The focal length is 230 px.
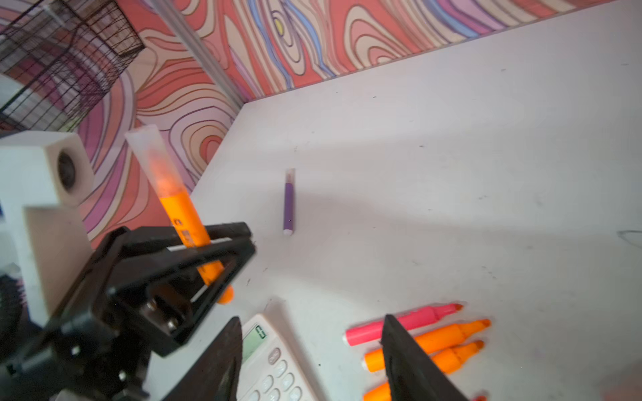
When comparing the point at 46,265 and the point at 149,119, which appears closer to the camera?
the point at 46,265

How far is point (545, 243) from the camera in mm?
214

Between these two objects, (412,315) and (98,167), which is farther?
(98,167)

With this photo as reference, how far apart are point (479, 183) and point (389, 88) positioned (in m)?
0.252

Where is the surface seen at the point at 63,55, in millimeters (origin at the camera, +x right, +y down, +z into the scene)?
(-471, -261, 432)

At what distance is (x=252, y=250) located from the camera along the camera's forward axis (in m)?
0.157

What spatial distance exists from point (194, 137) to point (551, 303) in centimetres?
76.8

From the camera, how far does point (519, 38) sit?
0.345 meters

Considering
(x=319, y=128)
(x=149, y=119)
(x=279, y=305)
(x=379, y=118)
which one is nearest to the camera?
(x=279, y=305)

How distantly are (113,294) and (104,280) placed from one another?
14mm

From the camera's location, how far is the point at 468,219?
255 millimetres

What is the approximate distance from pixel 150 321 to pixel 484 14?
23.57 inches

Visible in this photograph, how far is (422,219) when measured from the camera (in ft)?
0.918

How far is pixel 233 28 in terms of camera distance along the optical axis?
581 mm

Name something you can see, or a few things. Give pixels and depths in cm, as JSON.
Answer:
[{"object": "whole purple pen", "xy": [288, 208], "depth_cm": 38.9}]

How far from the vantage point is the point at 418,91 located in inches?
15.43

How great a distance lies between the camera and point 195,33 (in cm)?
63.0

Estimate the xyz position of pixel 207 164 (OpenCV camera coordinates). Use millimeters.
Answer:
(-314, -103, 706)
